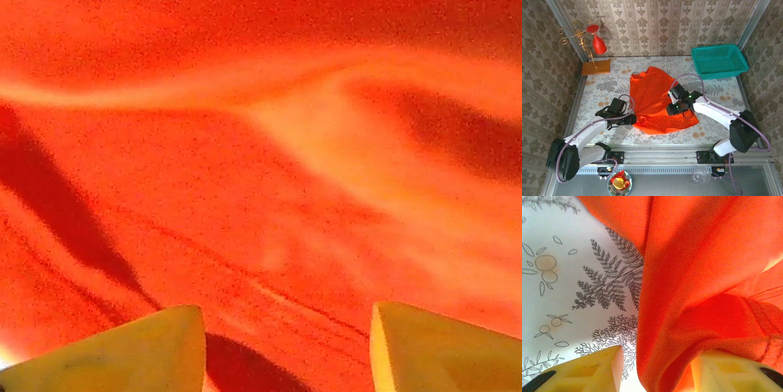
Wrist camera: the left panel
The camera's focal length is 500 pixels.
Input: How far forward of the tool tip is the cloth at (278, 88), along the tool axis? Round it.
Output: About 9 cm.
